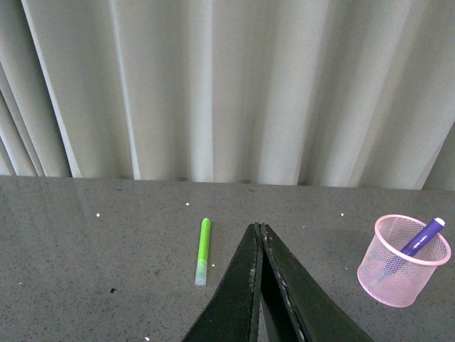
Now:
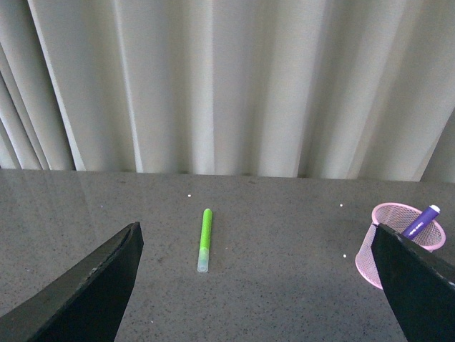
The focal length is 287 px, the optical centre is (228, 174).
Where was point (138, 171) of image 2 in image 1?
[135, 178]
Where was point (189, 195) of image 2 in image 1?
[187, 203]
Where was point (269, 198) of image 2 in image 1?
[269, 206]
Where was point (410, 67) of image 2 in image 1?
[413, 74]
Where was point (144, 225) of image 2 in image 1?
[140, 235]
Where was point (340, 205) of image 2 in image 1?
[341, 214]
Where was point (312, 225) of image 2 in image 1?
[313, 235]
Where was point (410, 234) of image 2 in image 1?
[414, 247]
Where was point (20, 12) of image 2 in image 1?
[14, 16]
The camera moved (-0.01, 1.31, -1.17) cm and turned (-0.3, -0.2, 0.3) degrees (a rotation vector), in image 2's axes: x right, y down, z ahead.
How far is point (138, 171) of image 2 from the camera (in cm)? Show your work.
In image 1: (135, 178)
Lens distortion: small
Corrected for the turn = (135, 178) rotated by (0.3, 0.2, -0.3) degrees = (136, 177)
Disparity in y = 177 - 171 = 6 px, too small to triangulate
Estimated depth ~ 66.0 cm
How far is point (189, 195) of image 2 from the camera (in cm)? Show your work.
In image 1: (187, 203)
Lens distortion: small
Corrected for the turn = (187, 203) rotated by (0.3, 0.2, -0.3) degrees = (188, 202)
Disparity in y = 202 - 195 = 7 px, too small to triangulate
Estimated depth ~ 59.1 cm
